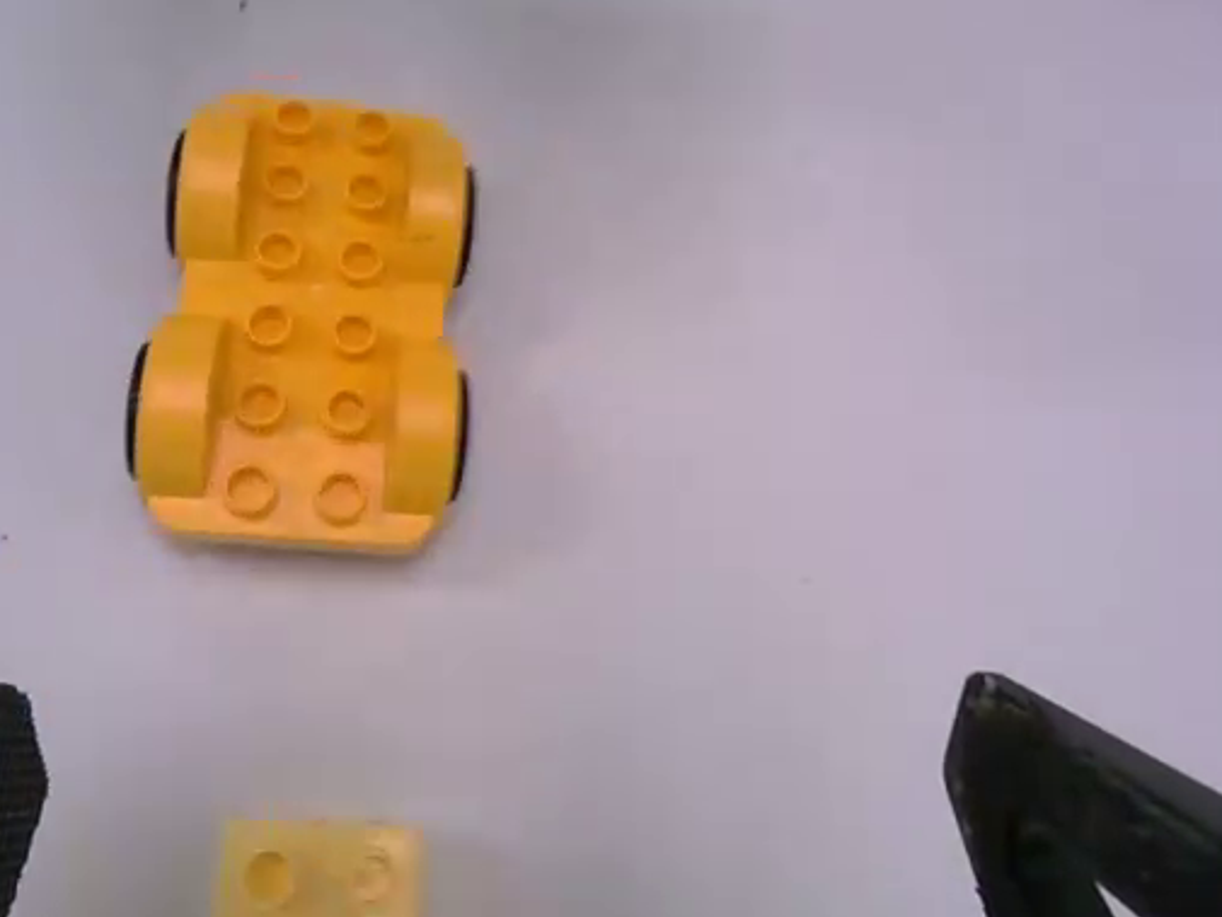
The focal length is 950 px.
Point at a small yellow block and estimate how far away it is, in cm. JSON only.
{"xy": [318, 891], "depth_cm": 14.7}
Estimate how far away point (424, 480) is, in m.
0.168
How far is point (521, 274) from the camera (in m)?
0.219
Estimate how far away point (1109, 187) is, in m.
0.268
